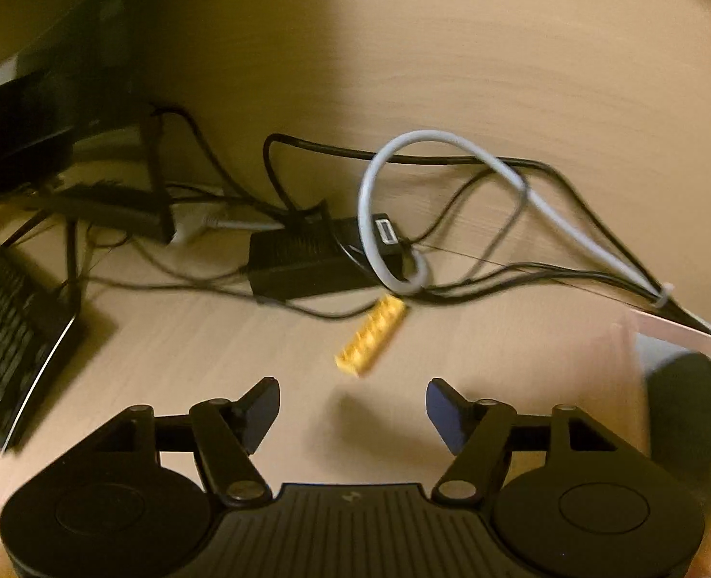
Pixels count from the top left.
distance from camera to the black power adapter, in centimetres? Just the number.
Answer: 25.6
Give a pixel on the yellow toy brick, and its distance along the optical axis in centimetres.
Answer: [371, 336], 23.1 cm
